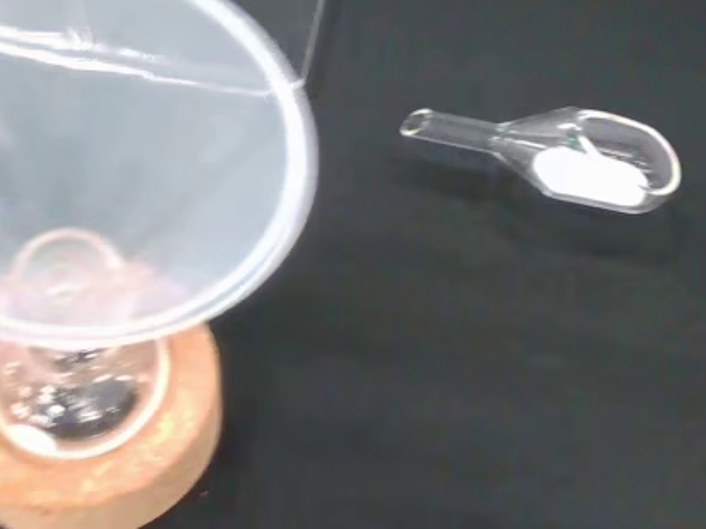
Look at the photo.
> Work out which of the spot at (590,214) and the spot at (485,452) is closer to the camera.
the spot at (485,452)
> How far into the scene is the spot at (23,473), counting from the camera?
28.9 cm
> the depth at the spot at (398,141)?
41.0 cm
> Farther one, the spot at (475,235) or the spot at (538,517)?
the spot at (475,235)
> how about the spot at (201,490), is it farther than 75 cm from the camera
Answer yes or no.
no
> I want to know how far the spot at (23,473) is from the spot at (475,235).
17.7 cm
